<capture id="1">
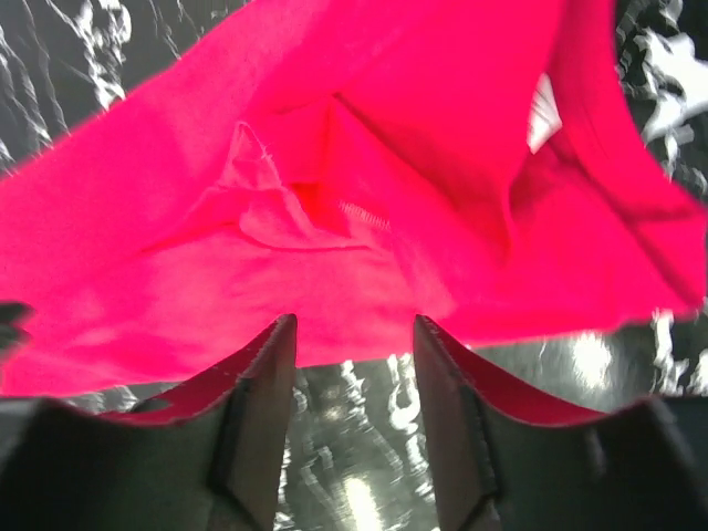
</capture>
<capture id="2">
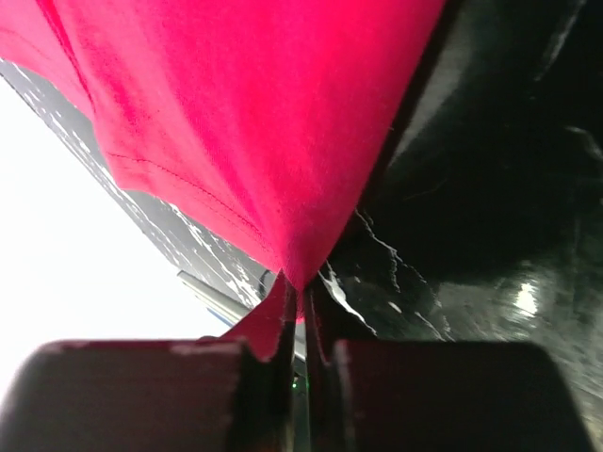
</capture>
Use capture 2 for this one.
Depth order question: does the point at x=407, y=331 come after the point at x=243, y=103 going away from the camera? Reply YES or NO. YES
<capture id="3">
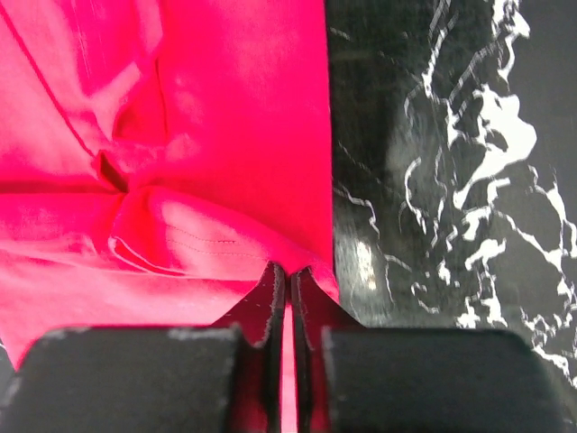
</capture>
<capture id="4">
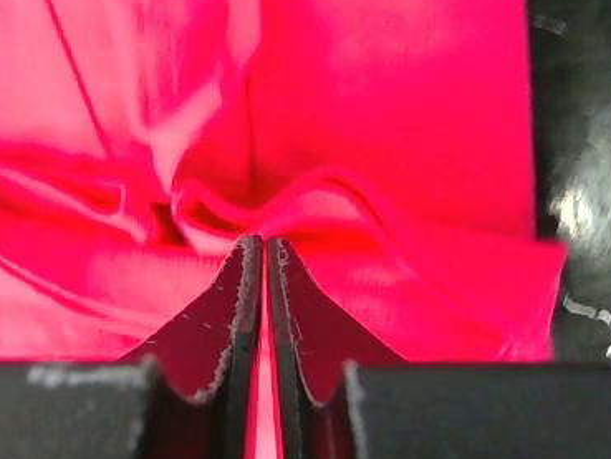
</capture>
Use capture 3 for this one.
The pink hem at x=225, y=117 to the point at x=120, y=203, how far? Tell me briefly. Roughly 6.8 cm in a straight line.
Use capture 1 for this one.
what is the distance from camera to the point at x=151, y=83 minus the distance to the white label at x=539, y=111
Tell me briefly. Roughly 10.6 cm.
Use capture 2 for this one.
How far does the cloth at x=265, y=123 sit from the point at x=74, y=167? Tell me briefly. About 44.7 cm apart.
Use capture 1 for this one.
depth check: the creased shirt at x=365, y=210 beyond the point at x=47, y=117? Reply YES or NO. NO
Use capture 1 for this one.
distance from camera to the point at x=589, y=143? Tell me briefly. Somewhere near 21.0 cm.
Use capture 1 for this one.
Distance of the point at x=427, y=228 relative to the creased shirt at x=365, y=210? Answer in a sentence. I get 4.3 cm.
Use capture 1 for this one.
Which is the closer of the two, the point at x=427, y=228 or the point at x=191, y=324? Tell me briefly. The point at x=427, y=228.
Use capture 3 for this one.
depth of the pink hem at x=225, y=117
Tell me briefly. Somewhere near 17.3 cm.
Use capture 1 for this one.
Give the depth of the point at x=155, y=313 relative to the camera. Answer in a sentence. It's roughly 37.0 cm from the lens.
